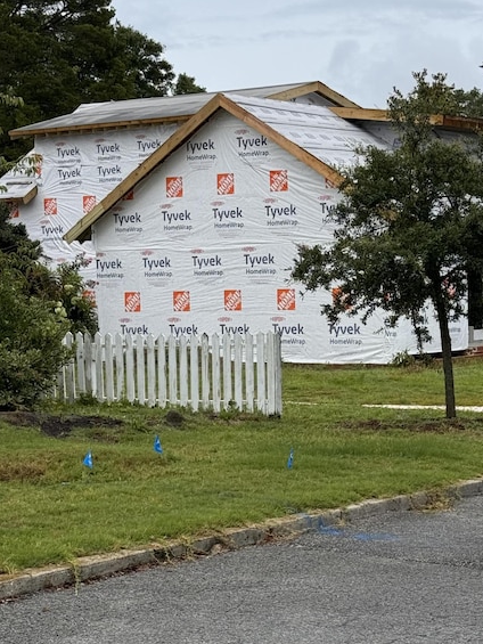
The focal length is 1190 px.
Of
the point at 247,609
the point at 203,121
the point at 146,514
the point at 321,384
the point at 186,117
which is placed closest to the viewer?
the point at 247,609

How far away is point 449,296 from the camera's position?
15.0 metres

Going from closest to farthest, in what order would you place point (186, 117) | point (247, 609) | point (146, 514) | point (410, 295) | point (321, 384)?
point (247, 609) → point (146, 514) → point (410, 295) → point (321, 384) → point (186, 117)

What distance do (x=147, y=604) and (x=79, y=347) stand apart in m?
10.8

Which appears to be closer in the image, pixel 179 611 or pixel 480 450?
pixel 179 611

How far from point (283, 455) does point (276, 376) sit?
11.7 feet

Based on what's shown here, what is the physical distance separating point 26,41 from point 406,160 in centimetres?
4449

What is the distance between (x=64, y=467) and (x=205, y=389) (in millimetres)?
5287

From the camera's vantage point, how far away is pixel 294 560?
27.3ft

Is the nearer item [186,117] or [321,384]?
[321,384]

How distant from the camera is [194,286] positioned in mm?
26720

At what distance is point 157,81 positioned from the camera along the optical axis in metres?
65.6

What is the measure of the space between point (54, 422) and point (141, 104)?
26542 mm

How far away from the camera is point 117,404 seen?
56.7 feet

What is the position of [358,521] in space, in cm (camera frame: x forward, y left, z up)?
(974, -96, -165)

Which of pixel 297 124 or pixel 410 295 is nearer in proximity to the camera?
pixel 410 295

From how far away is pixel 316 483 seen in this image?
1067 cm

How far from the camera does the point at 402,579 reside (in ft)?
25.1

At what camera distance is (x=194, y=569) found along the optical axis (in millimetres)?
8084

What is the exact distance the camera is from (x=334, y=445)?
13022 mm

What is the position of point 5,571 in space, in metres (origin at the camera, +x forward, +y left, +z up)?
(7.63, 1.51, -1.59)

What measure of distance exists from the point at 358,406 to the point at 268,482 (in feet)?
24.8

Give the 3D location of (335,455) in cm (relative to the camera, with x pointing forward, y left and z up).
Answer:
(1242, -99, -140)
